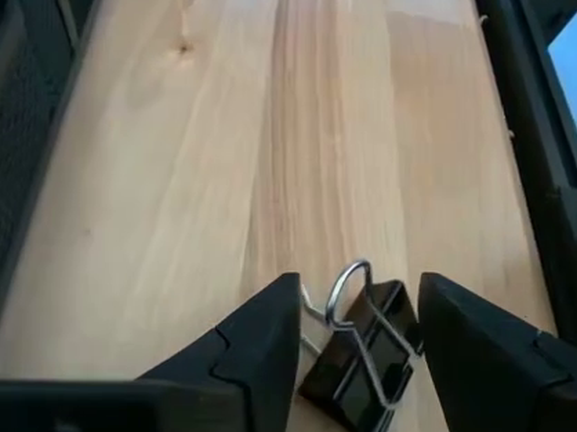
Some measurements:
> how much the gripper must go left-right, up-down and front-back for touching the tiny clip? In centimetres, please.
0.2 centimetres to the right, 1.8 centimetres down and 0.9 centimetres back to reach the tiny clip.
